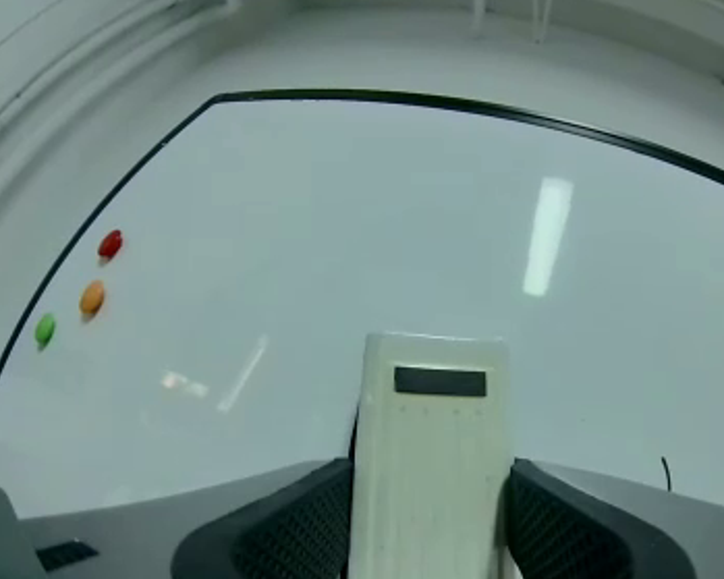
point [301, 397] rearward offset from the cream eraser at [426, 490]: 56 mm
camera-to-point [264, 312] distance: 179 mm
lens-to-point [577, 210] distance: 157 mm
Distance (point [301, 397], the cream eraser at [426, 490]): 75 mm
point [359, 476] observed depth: 97 mm
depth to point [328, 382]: 146 mm
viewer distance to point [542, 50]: 1001 mm
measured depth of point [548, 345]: 123 mm
